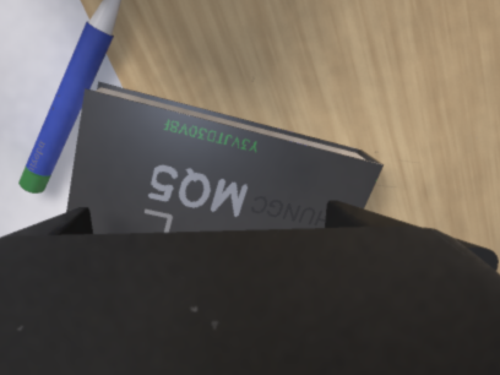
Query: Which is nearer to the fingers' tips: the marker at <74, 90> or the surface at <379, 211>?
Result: the marker at <74, 90>
